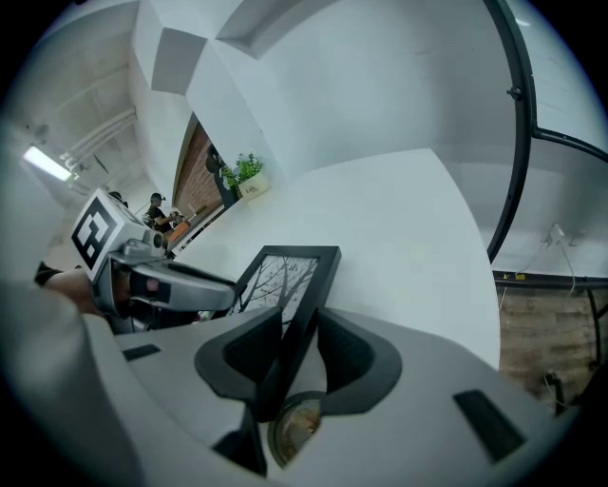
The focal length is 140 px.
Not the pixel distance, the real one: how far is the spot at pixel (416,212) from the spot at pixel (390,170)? 0.156 metres
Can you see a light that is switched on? Yes, there is a bright light on the ceiling at the left.
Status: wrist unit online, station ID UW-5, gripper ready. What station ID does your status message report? UW-5
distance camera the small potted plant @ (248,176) 0.507 metres
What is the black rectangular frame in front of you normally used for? It is normally used for displaying a picture or photo.
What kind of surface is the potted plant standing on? It is standing on a smooth white tabletop.
